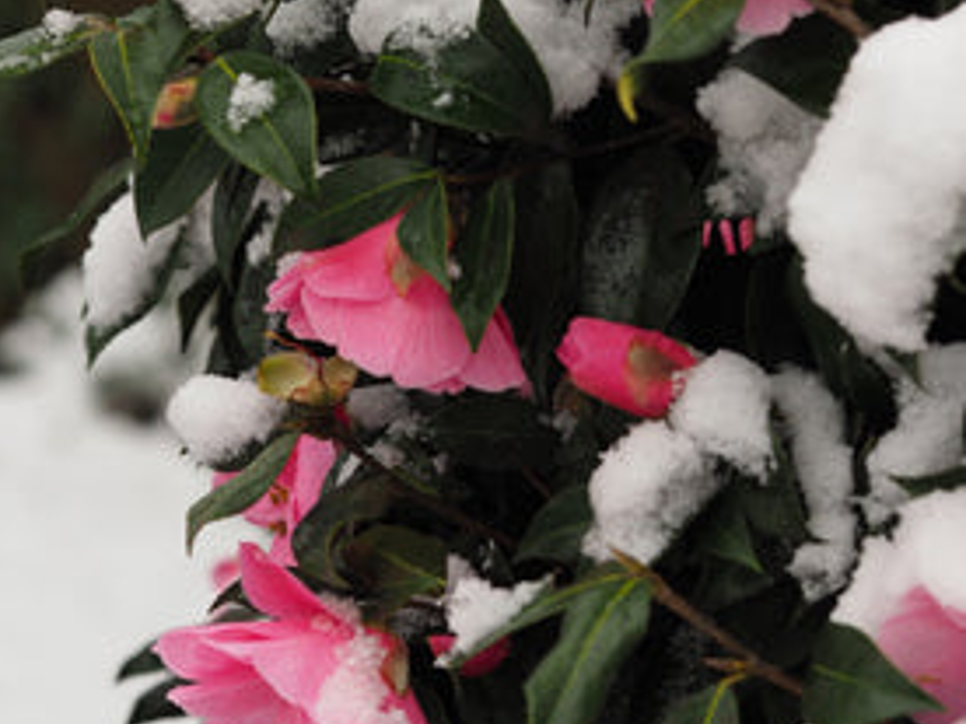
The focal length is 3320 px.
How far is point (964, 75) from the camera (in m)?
0.822
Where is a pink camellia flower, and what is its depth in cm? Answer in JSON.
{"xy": [316, 704], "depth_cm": 93.7}
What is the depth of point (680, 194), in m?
0.949
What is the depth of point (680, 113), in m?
0.948
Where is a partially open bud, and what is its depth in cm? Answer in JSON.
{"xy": [624, 365], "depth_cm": 92.9}
